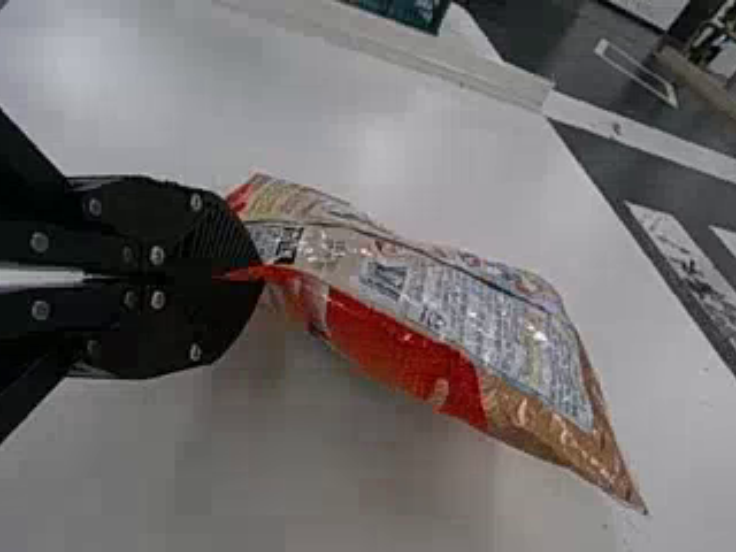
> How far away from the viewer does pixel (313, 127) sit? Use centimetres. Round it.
Depth: 45 centimetres.
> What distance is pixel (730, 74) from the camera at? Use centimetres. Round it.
Maybe 693 centimetres.
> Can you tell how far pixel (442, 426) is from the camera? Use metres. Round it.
It's 0.27 metres away.
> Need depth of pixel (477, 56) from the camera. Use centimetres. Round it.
It's about 65 centimetres away.
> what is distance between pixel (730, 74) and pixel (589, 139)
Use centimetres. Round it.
Approximately 587 centimetres.
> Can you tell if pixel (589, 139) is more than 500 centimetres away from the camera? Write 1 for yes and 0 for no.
0
